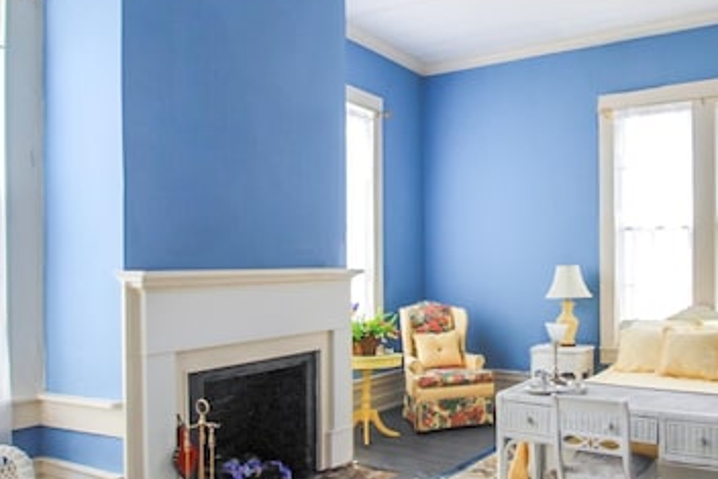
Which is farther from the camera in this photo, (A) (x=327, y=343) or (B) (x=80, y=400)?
(A) (x=327, y=343)

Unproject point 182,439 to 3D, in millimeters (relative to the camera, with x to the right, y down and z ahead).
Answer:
(-886, 1036, 3451)

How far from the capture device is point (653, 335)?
4.47 metres

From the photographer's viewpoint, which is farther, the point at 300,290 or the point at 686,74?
the point at 686,74

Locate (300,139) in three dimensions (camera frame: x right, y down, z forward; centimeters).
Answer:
(-35, -63, 427)

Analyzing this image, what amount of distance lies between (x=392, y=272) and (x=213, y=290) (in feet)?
9.38

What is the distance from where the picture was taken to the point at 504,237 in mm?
6153

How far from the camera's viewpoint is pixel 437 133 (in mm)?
6640

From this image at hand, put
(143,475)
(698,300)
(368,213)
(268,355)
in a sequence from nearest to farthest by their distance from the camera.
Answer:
(143,475), (268,355), (698,300), (368,213)

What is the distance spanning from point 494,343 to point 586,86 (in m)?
2.61

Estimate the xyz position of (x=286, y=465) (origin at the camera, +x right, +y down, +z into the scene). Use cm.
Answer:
(-45, 146, 419)

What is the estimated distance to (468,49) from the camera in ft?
20.4

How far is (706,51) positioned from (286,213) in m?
3.75

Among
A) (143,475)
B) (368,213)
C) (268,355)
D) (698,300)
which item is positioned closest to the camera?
(143,475)

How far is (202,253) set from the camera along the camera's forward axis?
12.0 ft

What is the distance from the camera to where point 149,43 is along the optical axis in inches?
137

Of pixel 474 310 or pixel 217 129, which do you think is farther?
pixel 474 310

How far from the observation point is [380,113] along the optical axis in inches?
241

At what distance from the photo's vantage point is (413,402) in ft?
17.5

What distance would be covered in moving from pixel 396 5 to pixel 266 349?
118 inches

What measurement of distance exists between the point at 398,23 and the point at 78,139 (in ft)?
9.94

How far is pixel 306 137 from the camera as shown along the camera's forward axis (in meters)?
4.32

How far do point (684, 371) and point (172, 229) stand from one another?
3.40m
